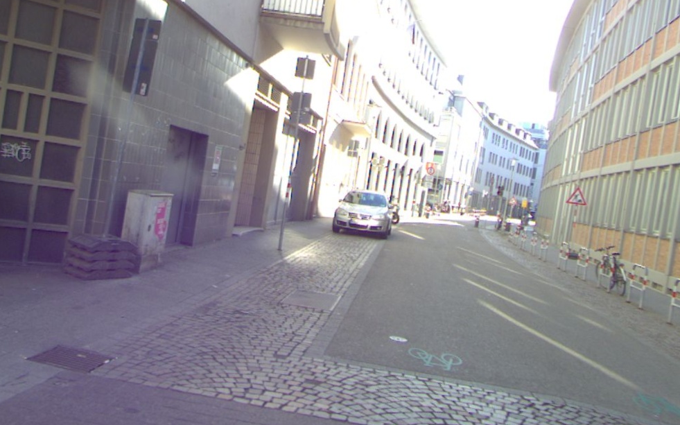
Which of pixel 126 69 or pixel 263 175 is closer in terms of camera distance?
pixel 126 69

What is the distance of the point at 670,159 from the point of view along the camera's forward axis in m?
20.5

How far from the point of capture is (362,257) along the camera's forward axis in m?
15.6

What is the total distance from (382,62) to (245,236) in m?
30.9

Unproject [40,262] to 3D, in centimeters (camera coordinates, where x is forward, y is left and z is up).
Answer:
(785, 358, -58)

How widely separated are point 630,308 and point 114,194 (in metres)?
11.5

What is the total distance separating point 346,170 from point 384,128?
53.1 feet

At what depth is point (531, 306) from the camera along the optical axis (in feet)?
39.4

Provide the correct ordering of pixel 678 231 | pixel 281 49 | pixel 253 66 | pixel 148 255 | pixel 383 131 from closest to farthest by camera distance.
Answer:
1. pixel 148 255
2. pixel 253 66
3. pixel 281 49
4. pixel 678 231
5. pixel 383 131

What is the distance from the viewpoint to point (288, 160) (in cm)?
2156

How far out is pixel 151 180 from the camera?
945 centimetres

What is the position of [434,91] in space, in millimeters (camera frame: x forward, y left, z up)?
(71758, -9520, 12093)

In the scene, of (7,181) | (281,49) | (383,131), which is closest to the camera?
(7,181)

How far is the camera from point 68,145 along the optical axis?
785 centimetres

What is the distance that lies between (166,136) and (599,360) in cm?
626

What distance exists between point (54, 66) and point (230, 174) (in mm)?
6092

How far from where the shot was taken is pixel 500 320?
383 inches

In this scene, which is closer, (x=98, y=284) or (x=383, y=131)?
(x=98, y=284)

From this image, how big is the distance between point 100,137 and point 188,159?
366 cm

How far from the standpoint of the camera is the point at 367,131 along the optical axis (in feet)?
102

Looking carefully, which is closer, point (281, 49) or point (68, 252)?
point (68, 252)

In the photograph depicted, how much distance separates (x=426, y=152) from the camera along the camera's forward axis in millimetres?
73112

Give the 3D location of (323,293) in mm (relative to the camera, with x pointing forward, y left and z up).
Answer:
(9881, 265, -1117)
